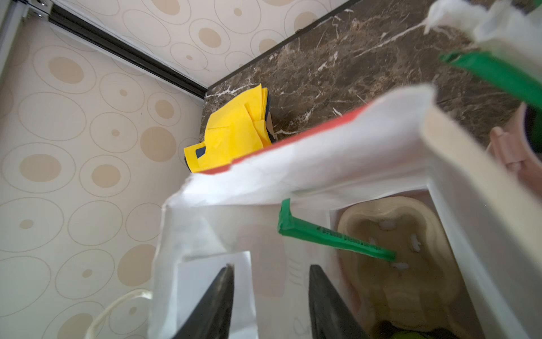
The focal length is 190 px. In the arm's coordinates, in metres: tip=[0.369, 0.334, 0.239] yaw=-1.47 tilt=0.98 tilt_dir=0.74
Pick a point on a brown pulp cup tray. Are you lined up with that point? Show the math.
Brown pulp cup tray: pixel (402, 250)
Going straight down, the gripper lands at: (377, 246)
Gap right in the picture ≈ 0.025 m
Gap up in the picture ≈ -0.003 m
Picture right, in the arm's axes = (cos(yaw), sin(yaw)) = (cos(-1.47), sin(-1.47)) = (0.101, -0.995)
Picture up, in the arm's axes = (-sin(yaw), cos(yaw)) = (0.995, 0.101)
Move = gap right * picture right + gap up * picture up = 0.025 * (0.101, -0.995) + (-0.003) * (0.995, 0.101) = (0.000, -0.025) m
New position = tip + move = (0.369, 0.334) + (0.000, -0.025) = (0.369, 0.309) m
Distance to move = sqrt(0.000^2 + (-0.025)^2) = 0.025 m
Lined up (within 0.02 m)? 0.025 >= 0.02, so no
